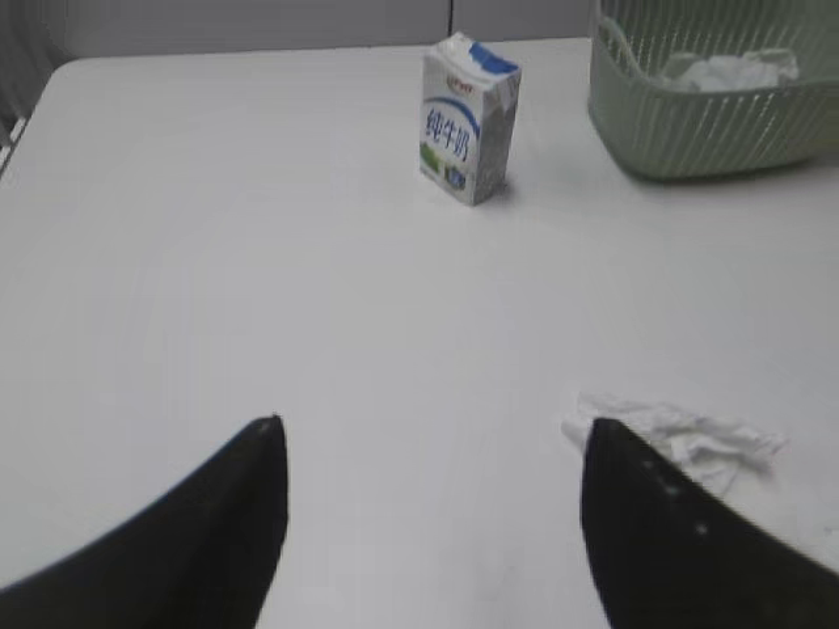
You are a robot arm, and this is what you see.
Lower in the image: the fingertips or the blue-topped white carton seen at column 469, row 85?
In the image, the fingertips appear lower than the blue-topped white carton seen at column 469, row 85.
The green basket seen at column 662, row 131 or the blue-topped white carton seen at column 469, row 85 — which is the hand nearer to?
The blue-topped white carton sits closer.
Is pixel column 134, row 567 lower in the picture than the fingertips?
Yes.
